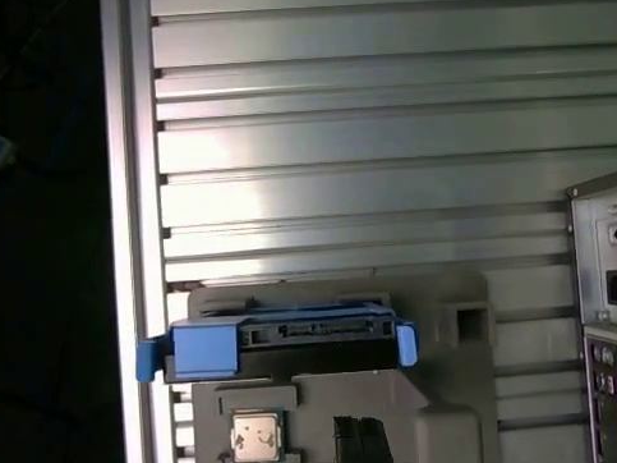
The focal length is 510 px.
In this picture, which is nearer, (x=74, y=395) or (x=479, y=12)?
(x=479, y=12)

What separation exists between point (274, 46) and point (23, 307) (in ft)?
3.54

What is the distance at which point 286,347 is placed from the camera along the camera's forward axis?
21.6 cm

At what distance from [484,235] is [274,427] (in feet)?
0.68

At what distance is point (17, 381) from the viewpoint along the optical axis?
118.5 cm

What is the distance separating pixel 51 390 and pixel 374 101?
1.13m

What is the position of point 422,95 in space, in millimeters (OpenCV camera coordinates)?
(86, -103, 381)

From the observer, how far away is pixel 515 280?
0.37 meters

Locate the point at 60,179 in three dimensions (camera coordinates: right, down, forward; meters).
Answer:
(-0.586, -0.122, 1.221)

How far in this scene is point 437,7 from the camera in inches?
15.18

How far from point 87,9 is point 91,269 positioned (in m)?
0.63

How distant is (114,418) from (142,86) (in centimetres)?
101.9

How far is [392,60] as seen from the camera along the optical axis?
383 mm

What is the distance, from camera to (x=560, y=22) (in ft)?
1.26

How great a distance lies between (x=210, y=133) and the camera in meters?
0.38

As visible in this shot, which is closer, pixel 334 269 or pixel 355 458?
pixel 355 458

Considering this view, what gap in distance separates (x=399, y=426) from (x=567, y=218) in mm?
199

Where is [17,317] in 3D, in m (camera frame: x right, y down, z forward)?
(-0.677, 0.201, 1.193)

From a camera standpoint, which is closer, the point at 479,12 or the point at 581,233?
the point at 581,233

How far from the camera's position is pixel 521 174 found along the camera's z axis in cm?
37.5

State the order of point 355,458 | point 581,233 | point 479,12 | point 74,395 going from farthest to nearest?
point 74,395
point 479,12
point 581,233
point 355,458

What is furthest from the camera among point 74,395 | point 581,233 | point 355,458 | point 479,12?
point 74,395

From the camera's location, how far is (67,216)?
3.980 ft
